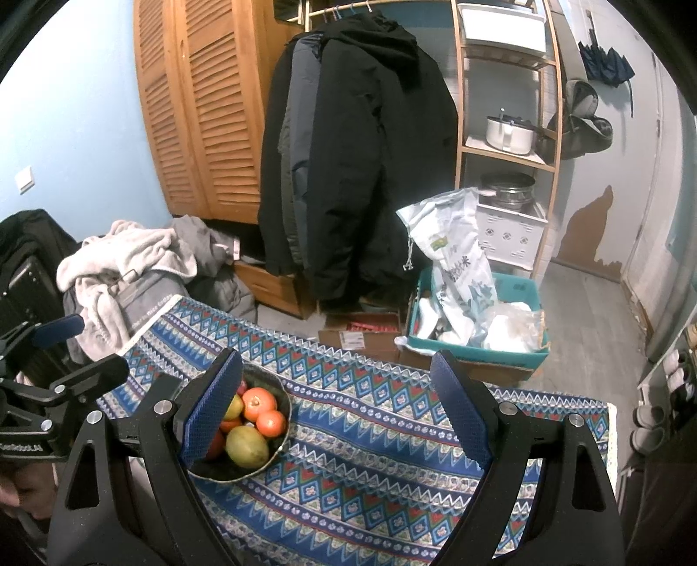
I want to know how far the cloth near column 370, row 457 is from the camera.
Roughly 14.0 inches from the viewpoint.

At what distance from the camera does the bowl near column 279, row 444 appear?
Its depth is about 14.1 inches.

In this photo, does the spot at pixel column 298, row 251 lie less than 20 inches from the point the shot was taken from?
no

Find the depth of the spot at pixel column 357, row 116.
Approximately 19.9 inches.

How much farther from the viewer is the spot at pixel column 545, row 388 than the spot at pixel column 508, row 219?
4.4 inches behind.

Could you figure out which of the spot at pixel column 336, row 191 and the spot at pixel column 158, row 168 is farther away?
Looks like the spot at pixel column 158, row 168.

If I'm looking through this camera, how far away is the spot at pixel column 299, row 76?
20.1 inches, roughly.

